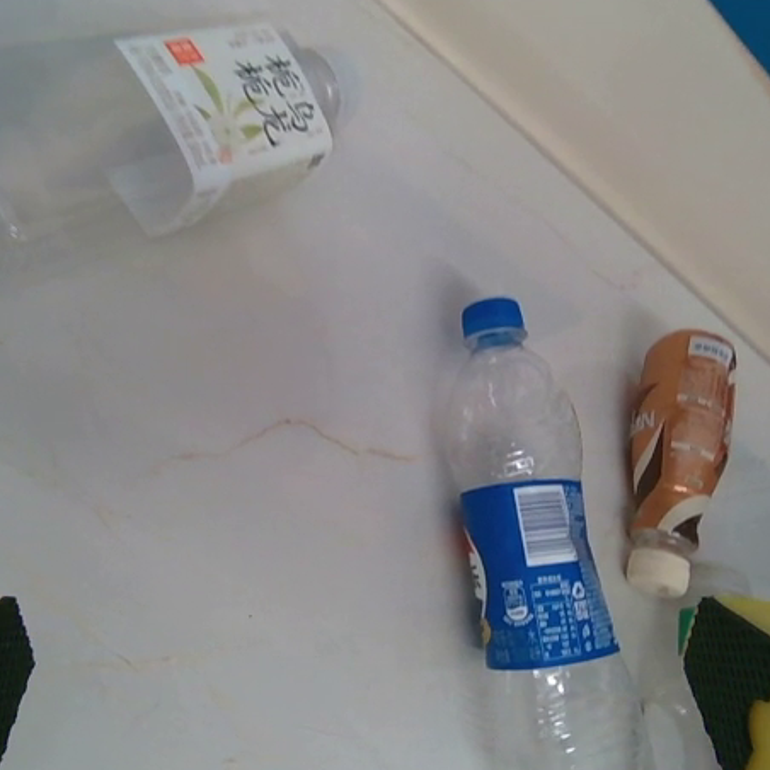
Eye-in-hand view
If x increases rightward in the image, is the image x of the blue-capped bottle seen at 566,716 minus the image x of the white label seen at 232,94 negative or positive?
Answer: positive
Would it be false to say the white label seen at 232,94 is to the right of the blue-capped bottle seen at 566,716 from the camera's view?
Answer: yes
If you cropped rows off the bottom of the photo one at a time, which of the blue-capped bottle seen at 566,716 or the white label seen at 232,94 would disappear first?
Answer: the blue-capped bottle
